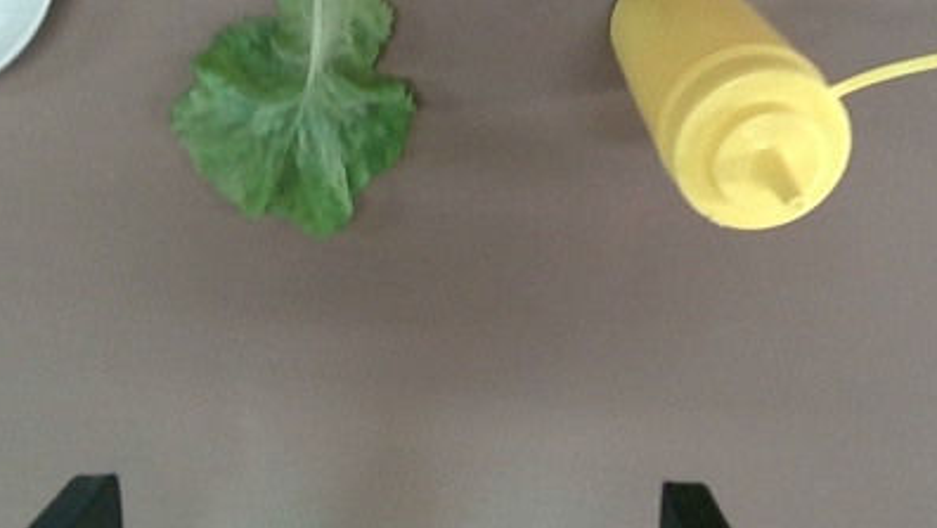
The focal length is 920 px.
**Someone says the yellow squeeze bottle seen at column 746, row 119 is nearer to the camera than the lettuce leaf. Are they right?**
yes

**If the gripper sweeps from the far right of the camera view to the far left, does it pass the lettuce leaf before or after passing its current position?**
after

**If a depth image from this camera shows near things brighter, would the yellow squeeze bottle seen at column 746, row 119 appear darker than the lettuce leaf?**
no

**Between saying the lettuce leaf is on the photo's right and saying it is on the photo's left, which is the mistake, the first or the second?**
the first

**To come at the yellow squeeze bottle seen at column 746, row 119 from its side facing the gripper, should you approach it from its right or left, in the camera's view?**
left

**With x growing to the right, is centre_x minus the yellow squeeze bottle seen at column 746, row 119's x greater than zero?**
no

